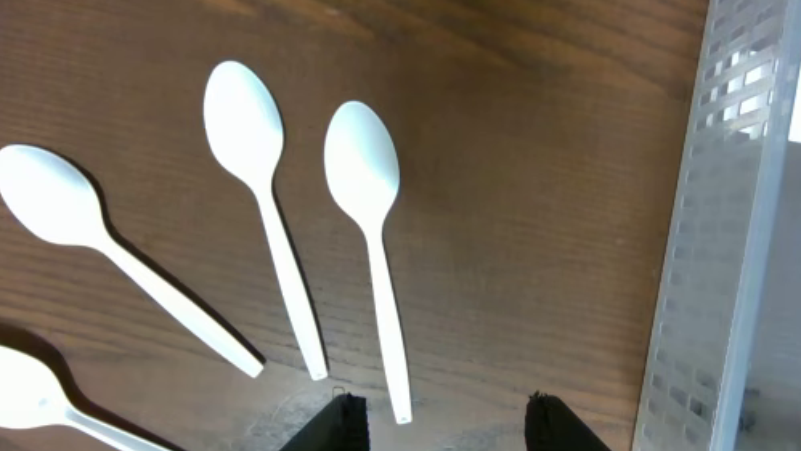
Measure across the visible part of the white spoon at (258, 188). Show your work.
Actual span: about 15.2 cm
Edges: (227, 61), (298, 346)
Span in the image = sqrt((298 - 227)^2 + (346 - 61)^2) = 294 px
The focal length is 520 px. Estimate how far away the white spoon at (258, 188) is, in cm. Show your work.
Distance = focal length * actual span / span in the image = 520 * 15.2 / 294 = 26.9 cm
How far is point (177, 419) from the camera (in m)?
0.267
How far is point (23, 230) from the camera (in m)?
0.260
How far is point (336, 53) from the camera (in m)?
0.273
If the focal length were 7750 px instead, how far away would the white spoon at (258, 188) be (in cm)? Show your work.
Distance = focal length * actual span / span in the image = 7750 * 15.2 / 294 = 400.7 cm
